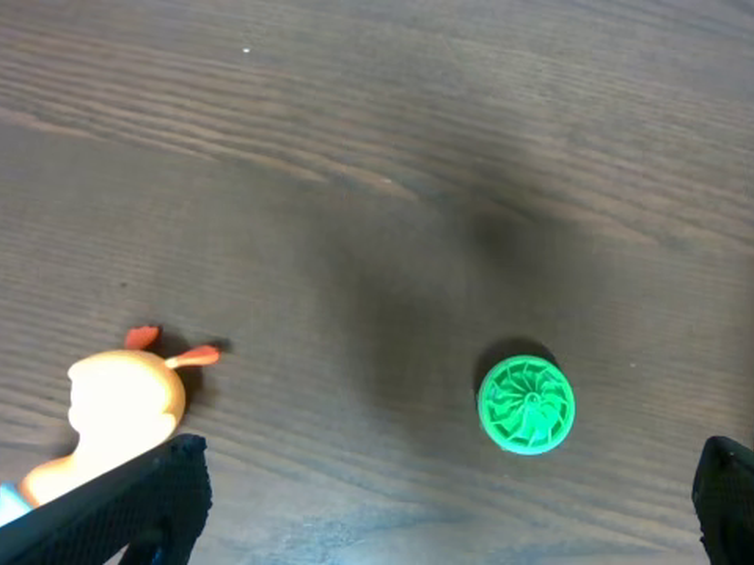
Hey, is the yellow duck toy at pixel (124, 377) within 530mm of your fingertips right now?
yep

